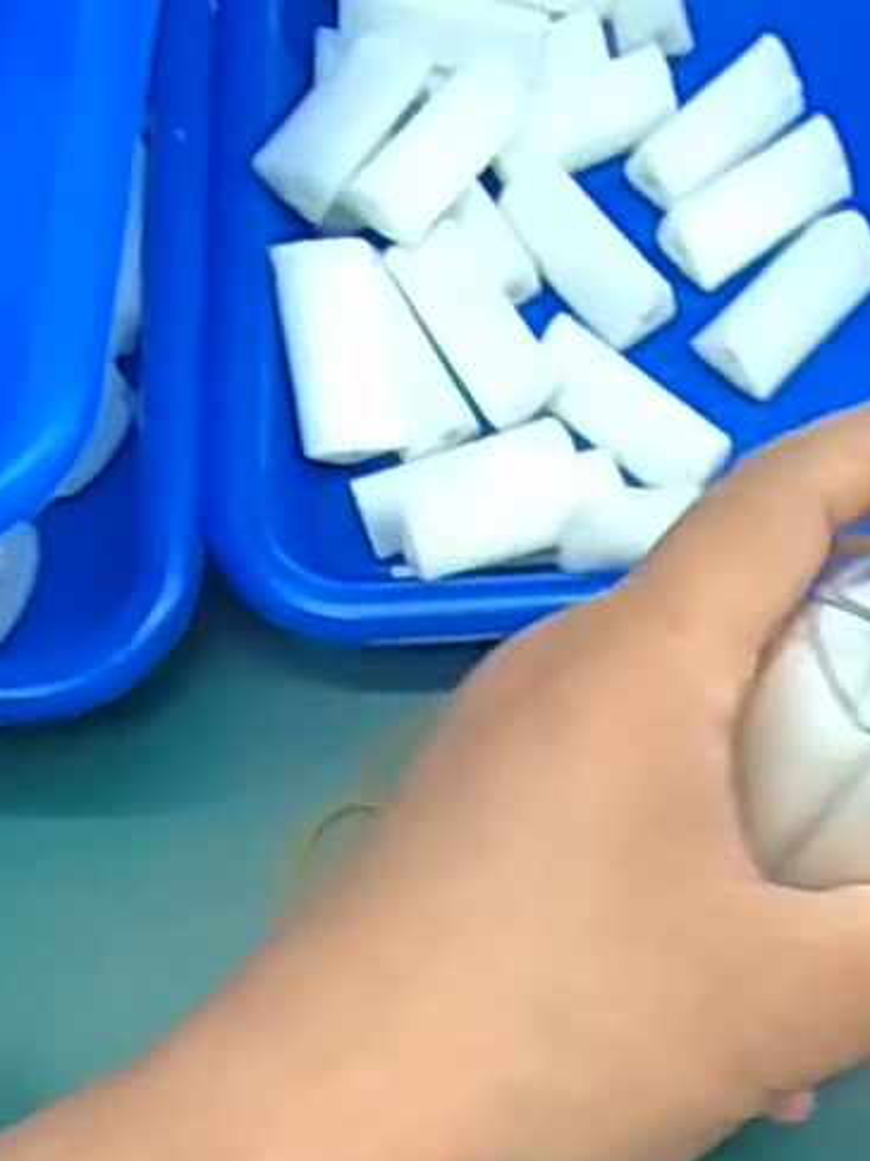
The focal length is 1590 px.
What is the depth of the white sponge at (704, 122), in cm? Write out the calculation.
Edges: (643, 196), (793, 62)
Actual span ≈ 4.6 cm
Span in the image = √((793 - 643)² + (196 - 62)²) = 201 px
Distance = focal length · actual span / span in the image = 1590 · 4.6 / 201 = 36.4 cm
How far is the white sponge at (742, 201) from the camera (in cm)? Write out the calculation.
Edges: (673, 263), (843, 146)
Actual span ≈ 4.7 cm
Span in the image = √((843 - 673)² + (263 - 146)²) = 206 px
Distance = focal length · actual span / span in the image = 1590 · 4.7 / 206 = 36.3 cm
